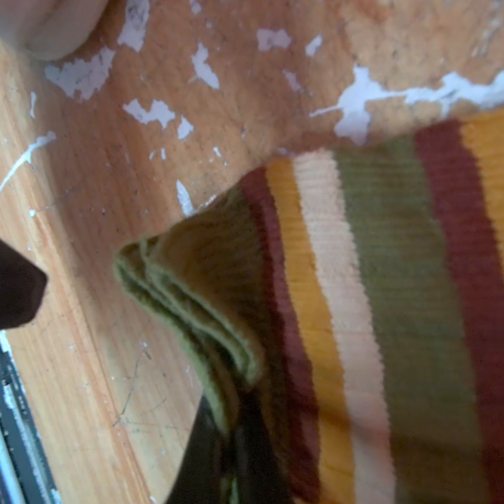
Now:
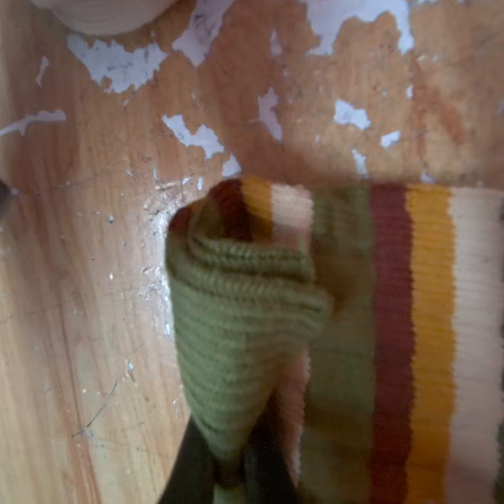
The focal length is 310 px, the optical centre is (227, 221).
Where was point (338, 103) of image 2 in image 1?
[259, 33]
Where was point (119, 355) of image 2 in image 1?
[134, 337]
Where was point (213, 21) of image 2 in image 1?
[143, 7]
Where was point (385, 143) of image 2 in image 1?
[310, 52]
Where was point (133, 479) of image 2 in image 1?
[169, 459]
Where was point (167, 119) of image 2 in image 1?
[126, 106]
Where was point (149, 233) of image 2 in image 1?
[134, 213]
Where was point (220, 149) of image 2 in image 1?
[172, 115]
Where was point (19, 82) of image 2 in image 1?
[20, 120]
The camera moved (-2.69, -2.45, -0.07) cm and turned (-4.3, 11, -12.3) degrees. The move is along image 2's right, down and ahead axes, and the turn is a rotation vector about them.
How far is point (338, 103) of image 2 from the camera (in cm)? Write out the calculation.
Same point in image 1: (259, 33)
Lens distortion: small, but non-square pixels can throw off triangulation
Estimated depth ~ 8.5 cm
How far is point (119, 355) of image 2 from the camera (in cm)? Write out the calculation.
Same point in image 1: (134, 337)
Lens distortion: small, but non-square pixels can throw off triangulation
Estimated depth ~ 11.6 cm
